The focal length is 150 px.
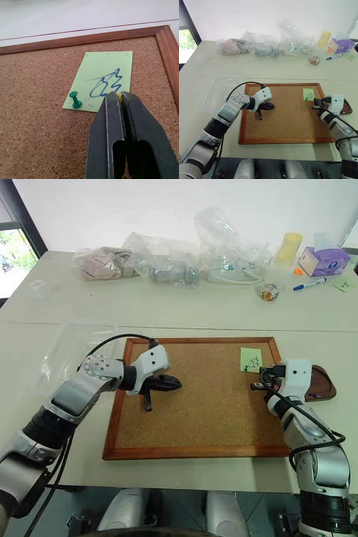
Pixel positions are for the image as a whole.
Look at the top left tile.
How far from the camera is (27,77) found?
165 millimetres

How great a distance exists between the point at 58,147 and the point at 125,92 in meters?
0.063

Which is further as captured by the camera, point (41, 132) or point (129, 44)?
point (129, 44)

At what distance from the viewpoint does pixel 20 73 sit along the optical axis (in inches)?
6.79

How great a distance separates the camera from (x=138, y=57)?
15.1cm

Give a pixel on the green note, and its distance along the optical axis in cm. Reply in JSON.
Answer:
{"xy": [103, 78], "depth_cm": 14.2}

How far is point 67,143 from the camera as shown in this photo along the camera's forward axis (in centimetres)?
10.8

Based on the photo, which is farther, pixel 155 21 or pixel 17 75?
pixel 155 21

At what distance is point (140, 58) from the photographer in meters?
0.150

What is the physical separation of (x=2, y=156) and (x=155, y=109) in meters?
0.121

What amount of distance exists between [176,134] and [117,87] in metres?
0.059

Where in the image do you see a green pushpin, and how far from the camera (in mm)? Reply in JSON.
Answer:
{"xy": [76, 101], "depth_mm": 121}

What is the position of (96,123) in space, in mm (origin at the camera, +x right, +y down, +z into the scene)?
(3, 16, 70)

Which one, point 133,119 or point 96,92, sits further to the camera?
point 96,92

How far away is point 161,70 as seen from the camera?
0.132 meters

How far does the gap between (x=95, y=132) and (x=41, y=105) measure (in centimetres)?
8.3

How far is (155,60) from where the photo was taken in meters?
0.142

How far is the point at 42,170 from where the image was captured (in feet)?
0.327

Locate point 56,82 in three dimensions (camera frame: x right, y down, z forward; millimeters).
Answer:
(-33, -7, 151)
